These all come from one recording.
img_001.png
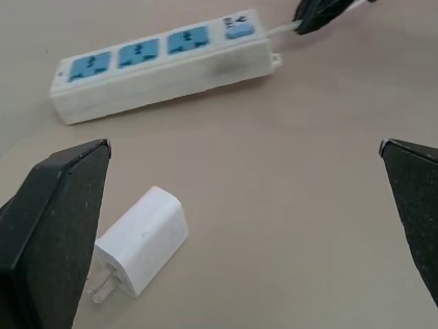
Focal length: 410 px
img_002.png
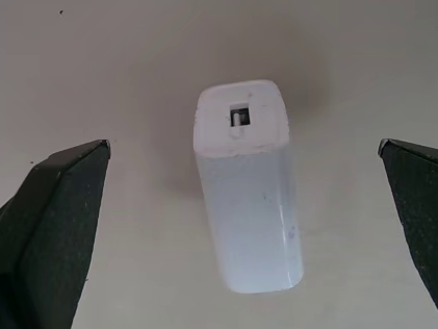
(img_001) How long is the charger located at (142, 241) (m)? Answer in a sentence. At full length, the charger located at (142, 241) measures close to 0.068 meters.
